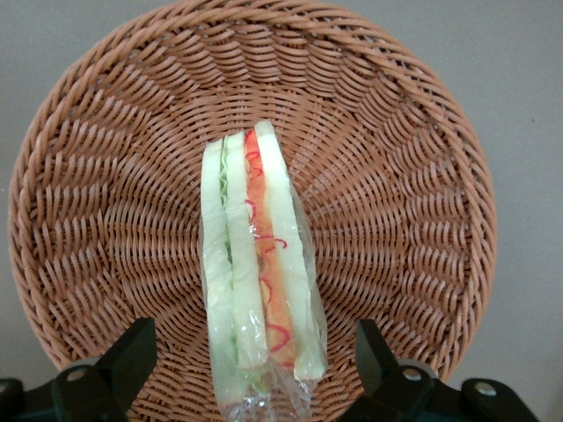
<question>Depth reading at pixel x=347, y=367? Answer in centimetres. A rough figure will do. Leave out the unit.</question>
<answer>25</answer>
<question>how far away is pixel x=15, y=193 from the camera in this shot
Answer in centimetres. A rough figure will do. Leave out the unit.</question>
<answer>20</answer>
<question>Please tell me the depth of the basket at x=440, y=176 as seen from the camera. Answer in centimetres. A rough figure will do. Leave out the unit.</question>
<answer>21</answer>
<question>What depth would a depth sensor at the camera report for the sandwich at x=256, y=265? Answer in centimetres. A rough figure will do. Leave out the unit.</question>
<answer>16</answer>
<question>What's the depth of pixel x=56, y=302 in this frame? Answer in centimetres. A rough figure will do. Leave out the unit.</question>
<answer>22</answer>
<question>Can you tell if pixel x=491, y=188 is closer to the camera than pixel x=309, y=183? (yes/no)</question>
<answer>yes</answer>
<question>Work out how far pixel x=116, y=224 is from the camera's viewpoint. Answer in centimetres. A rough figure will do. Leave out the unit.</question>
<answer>25</answer>
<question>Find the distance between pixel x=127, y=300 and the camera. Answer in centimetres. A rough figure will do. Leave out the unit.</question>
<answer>26</answer>
